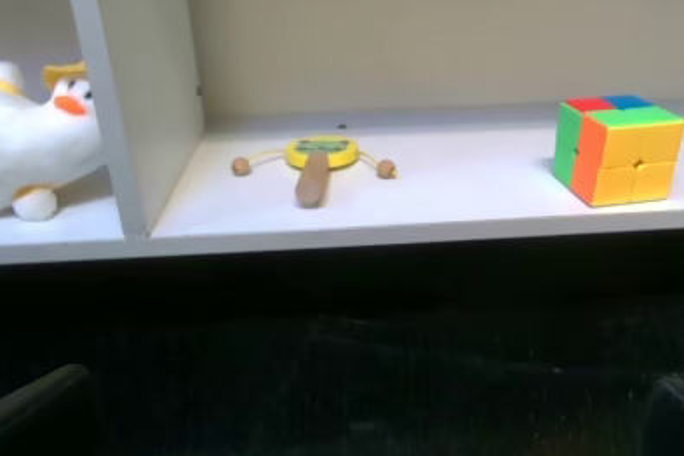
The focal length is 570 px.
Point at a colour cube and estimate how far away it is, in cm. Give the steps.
Position in the image: (618, 148)
Endpoints: (556, 151), (679, 151)
Size in pixels = 679 - 556 = 123 px
Real size ≈ 6.8 cm
Depth = focal length · real size / size in pixels = 570 · 6.8 / 123 = 31.5 cm
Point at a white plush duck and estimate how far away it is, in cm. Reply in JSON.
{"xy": [0, 147], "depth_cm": 30.4}
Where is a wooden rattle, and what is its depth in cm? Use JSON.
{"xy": [314, 167], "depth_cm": 36.6}
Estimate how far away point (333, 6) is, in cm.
44.7
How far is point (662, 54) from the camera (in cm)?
48.9
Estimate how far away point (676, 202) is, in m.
0.331
